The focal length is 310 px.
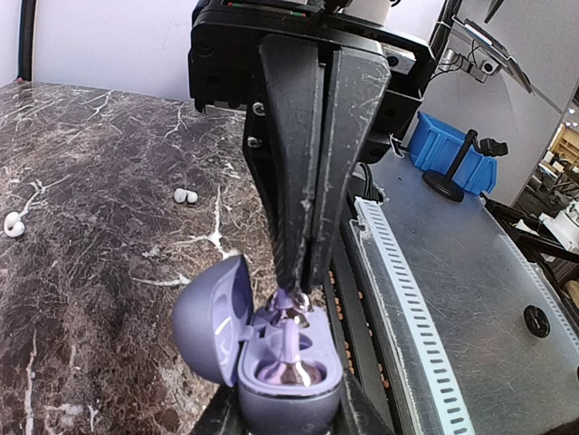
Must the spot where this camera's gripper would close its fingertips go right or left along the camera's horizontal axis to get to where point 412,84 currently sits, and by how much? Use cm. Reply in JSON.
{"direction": "right", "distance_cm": 5.6}

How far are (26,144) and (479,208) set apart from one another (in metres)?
0.90

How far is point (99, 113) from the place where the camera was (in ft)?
1.56

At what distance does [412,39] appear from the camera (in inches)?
4.27

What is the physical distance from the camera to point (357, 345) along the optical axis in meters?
0.26

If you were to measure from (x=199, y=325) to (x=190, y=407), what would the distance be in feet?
0.51

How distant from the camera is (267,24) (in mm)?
92

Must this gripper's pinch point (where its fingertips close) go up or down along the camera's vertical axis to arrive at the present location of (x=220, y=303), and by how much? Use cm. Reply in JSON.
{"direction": "up", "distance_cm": 3.2}

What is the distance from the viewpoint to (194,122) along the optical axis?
0.54m

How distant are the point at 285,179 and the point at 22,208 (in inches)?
12.89

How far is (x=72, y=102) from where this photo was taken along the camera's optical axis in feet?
1.60

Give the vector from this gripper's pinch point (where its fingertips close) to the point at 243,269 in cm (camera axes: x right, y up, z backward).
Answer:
(-1.5, 3.7, -1.1)

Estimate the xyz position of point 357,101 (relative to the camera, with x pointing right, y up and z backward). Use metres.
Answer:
(0.024, 0.037, -0.091)

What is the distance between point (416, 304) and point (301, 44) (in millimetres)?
308

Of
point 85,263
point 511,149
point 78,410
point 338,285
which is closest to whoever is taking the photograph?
point 78,410

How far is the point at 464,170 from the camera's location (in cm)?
66.8

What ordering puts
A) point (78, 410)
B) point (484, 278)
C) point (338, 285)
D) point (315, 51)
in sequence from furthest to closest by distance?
1. point (484, 278)
2. point (338, 285)
3. point (78, 410)
4. point (315, 51)

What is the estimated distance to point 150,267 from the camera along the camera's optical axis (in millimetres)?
260

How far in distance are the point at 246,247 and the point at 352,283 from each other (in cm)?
11.9

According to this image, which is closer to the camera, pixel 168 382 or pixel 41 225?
pixel 168 382

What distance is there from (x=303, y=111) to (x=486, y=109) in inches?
44.47

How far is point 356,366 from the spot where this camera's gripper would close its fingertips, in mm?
175

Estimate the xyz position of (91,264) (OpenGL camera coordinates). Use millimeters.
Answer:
(-169, -40, -239)

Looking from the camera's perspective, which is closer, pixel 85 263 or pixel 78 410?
pixel 78 410

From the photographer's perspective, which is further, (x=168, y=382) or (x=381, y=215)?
(x=381, y=215)

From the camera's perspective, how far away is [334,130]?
9.0cm

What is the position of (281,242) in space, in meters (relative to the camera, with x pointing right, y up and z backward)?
(0.000, -0.007, -0.091)
